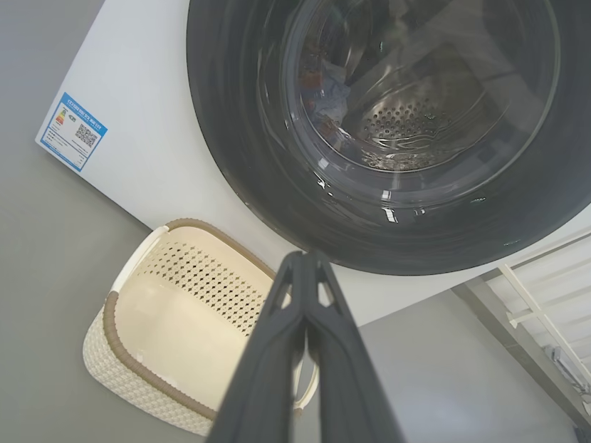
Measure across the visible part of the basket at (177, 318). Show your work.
True size: about 23.1 cm
Endpoints: (136, 406), (219, 231)
Apparent size = sqrt((219 - 136)^2 + (406 - 231)^2) = 194 px
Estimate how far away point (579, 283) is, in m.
1.45
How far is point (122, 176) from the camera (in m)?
0.51
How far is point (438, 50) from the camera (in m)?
0.38
